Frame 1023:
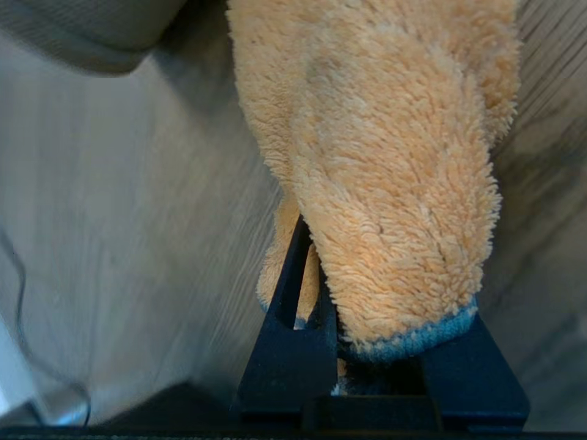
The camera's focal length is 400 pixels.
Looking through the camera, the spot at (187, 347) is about 42cm away.
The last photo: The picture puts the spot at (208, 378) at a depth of 39cm.
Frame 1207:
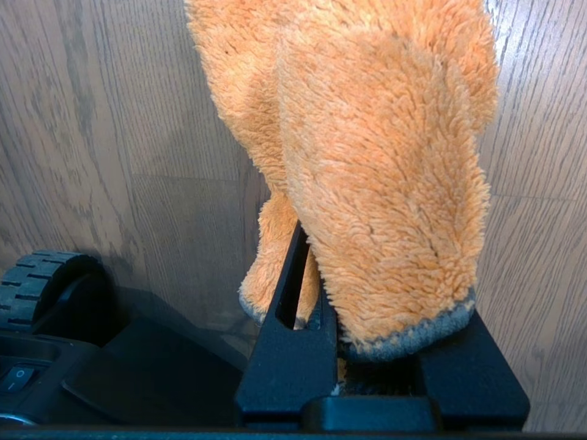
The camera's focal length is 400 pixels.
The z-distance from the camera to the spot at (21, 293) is 40cm.
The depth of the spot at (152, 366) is 42cm.
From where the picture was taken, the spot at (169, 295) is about 51cm away.
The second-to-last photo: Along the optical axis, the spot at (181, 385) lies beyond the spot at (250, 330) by 9cm.
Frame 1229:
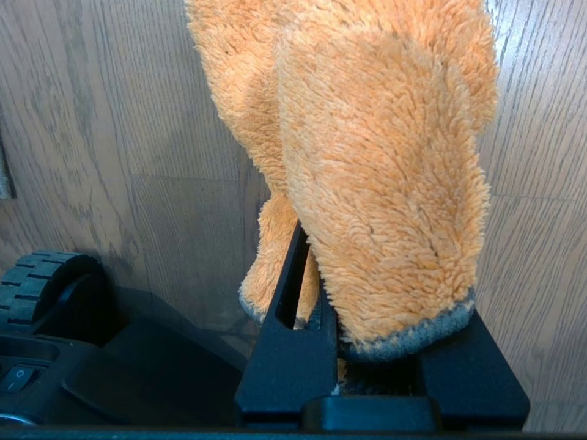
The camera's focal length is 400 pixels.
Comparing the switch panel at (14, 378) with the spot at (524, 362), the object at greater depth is the spot at (524, 362).
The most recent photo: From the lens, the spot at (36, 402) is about 29cm away.
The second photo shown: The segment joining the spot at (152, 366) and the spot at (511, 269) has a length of 40cm.
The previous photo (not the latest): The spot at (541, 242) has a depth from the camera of 41cm.
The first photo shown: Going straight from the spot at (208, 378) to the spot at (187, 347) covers 4cm.
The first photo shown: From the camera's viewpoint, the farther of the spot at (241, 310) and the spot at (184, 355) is the spot at (184, 355).
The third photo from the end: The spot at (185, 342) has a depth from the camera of 42cm.
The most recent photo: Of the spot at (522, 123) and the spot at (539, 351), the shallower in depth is the spot at (522, 123).
